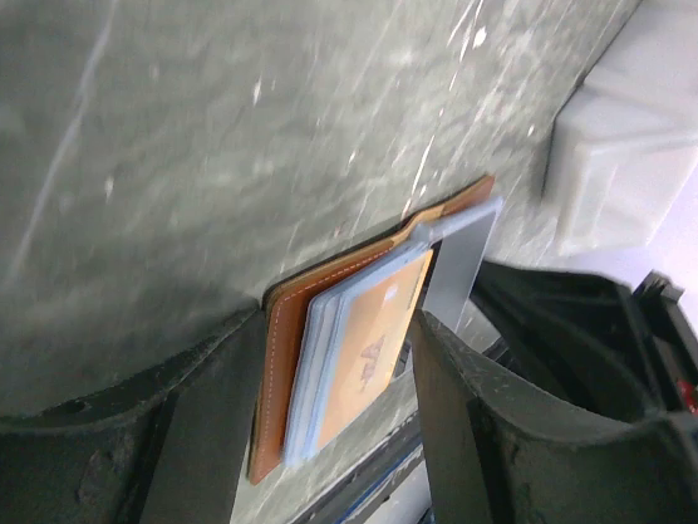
What's the camera's distance to the surface at [171, 106]? (Unit: centimeters) 9.5
Measured from the camera, is the surface at [298, 42] farther than the white tray at [657, 106]? (yes/no) no
ok so the pale bluish sheet at [461, 256] and the surface at [330, 226], which one is further away from the camera in this shot pale bluish sheet at [461, 256]
